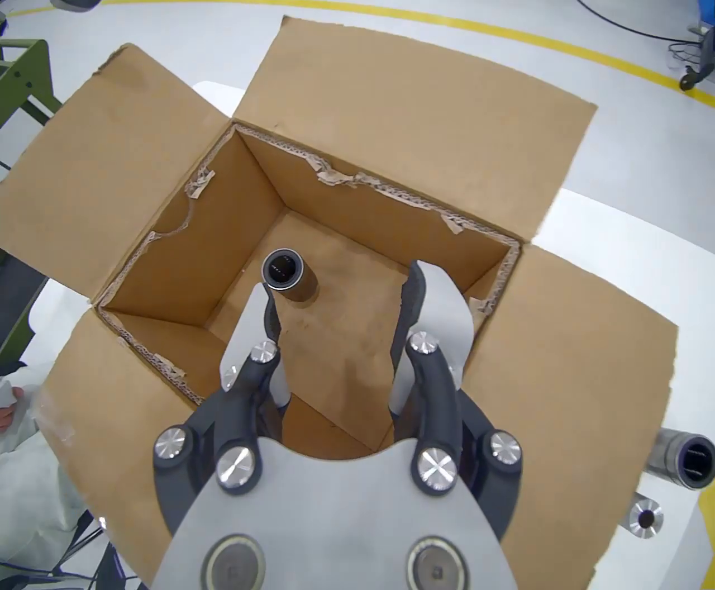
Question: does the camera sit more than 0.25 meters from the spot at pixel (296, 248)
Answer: Yep.

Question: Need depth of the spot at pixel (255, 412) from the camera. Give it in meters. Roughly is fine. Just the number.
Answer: 0.07

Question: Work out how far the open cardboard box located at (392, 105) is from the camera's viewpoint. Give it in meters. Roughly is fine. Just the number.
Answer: 0.22

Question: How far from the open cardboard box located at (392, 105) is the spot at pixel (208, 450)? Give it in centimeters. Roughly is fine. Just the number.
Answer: 27

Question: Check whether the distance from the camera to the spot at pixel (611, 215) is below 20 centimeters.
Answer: Nope.

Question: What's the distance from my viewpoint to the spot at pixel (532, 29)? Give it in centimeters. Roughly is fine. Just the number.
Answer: 126

